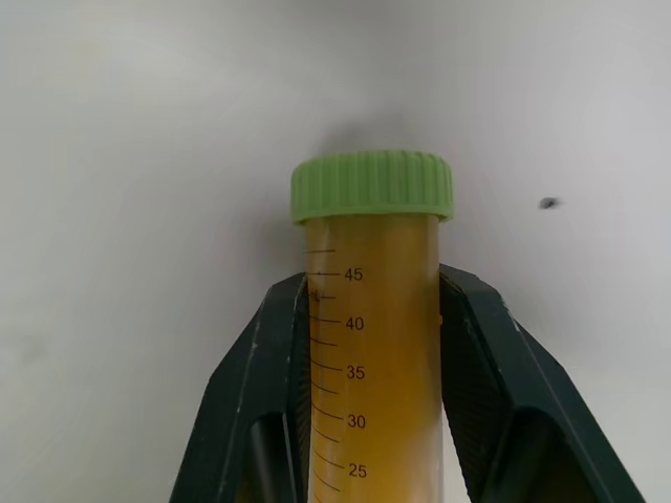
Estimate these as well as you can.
Depth estimate for the green cap located at (x=371, y=184), please. [inches] 3.1
Depth to the yellow tube located at (x=373, y=347), please. [inches] 3.1
Please determine whether pixel (x=423, y=155) is closer to the camera than pixel (x=549, y=389). Write 1 for yes and 0 for no. 0
